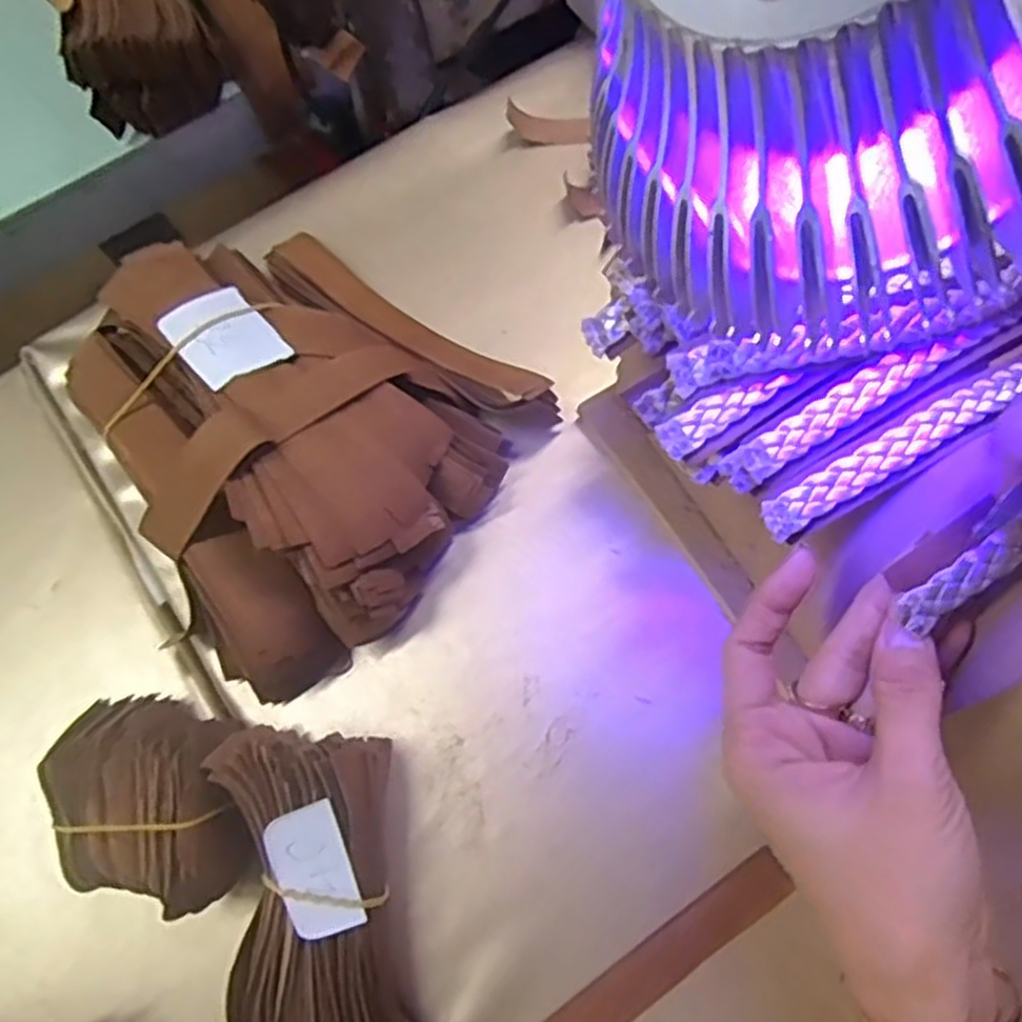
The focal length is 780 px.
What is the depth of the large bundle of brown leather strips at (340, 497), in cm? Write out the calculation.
Edge pixels: (107, 283), (477, 519)
Real span ≈ 19.0 cm
Span in pixels = √((477 − 107)² + (519 − 283)²) = 439 px
Depth = focal length × real span / span in pixels = 780 × 19.0 / 439 = 33.8 cm
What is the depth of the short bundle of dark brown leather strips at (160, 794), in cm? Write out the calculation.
Edge pixels: (165, 697), (165, 920)
Real span ≈ 9.1 cm
Span in pixels = 920 − 697 = 223 px
Depth = focal length × real span / span in pixels = 780 × 9.1 / 223 = 31.8 cm
